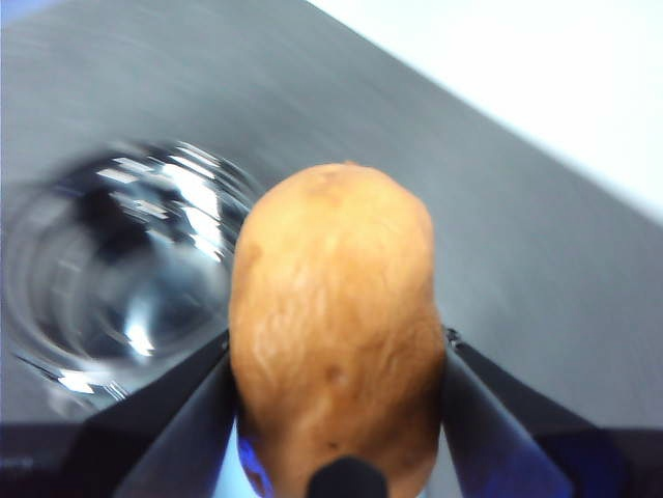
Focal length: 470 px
I'd like the distance from the camera to the point at (521, 241).
[A] 171.3 cm [B] 103.6 cm [C] 283.2 cm [D] 62.6 cm
Answer: [D] 62.6 cm
which of the orange-brown potato @ (332, 312) and the point at (30, 315) does the camera see from farther away
[A] the orange-brown potato @ (332, 312) [B] the point at (30, 315)
Answer: [B] the point at (30, 315)
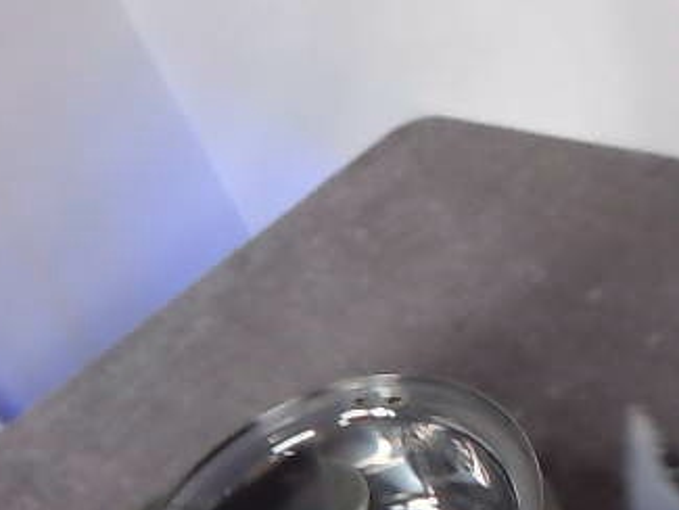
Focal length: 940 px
I'd like the distance from the camera to the point at (124, 389).
[A] 91.2 cm [B] 58.3 cm
Answer: [A] 91.2 cm
which of the point at (95, 84) and the point at (677, 314) does the camera see from farther away
[A] the point at (677, 314) [B] the point at (95, 84)
Answer: [B] the point at (95, 84)
